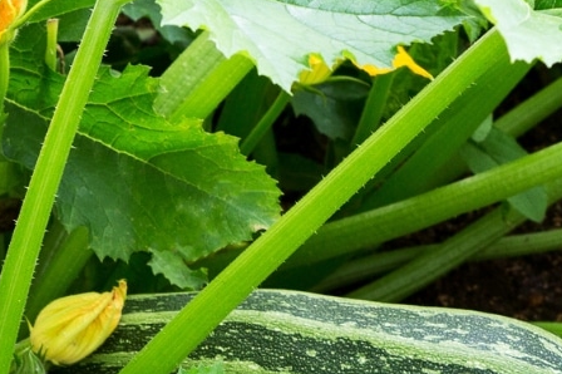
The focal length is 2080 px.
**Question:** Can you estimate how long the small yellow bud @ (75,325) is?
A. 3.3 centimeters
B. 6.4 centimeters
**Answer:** B.

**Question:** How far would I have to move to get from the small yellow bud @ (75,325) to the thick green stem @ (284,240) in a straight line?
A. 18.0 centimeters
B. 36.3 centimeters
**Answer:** A.

